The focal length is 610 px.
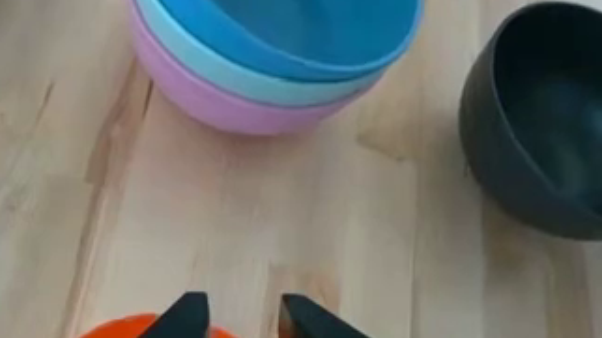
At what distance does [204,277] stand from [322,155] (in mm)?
111

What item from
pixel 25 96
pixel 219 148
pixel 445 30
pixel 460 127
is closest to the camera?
pixel 25 96

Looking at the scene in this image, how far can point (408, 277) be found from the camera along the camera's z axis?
36.6cm

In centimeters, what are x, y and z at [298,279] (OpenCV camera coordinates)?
(-0.2, 6.1, 33.7)

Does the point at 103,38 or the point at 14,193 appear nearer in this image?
the point at 14,193

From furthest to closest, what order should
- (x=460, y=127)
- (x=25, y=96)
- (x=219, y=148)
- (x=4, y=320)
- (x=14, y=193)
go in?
(x=460, y=127) > (x=219, y=148) > (x=25, y=96) > (x=14, y=193) > (x=4, y=320)

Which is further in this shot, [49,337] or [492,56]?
[492,56]

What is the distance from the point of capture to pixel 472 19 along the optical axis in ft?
1.60

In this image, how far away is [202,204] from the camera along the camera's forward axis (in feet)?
1.09

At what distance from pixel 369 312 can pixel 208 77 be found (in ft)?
0.53

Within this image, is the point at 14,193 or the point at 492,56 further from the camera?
the point at 492,56

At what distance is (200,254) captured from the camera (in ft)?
1.05

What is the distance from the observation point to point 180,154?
342mm

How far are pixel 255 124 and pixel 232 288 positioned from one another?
8.8 centimetres

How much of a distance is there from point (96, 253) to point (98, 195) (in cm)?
3.3

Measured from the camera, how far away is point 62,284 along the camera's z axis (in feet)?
0.93

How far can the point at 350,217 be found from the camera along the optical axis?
368 mm

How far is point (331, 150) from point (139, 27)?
14.5cm

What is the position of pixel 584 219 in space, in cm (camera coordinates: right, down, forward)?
(14.5, 2.7, 34.4)

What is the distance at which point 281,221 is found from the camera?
0.35 m

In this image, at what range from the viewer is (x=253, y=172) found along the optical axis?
355 mm

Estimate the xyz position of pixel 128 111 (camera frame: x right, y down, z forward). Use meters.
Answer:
(-0.100, -0.034, 0.340)

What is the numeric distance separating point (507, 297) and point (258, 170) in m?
0.17
